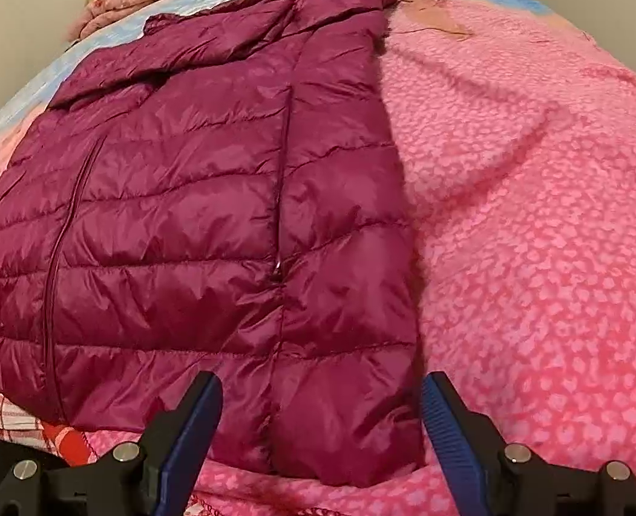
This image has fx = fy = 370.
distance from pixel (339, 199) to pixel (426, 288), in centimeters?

5.4

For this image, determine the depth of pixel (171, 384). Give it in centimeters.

16.0

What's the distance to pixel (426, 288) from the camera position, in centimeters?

15.4

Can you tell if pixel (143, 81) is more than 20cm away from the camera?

yes

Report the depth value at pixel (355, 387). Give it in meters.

0.126

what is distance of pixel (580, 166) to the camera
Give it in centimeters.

13.9

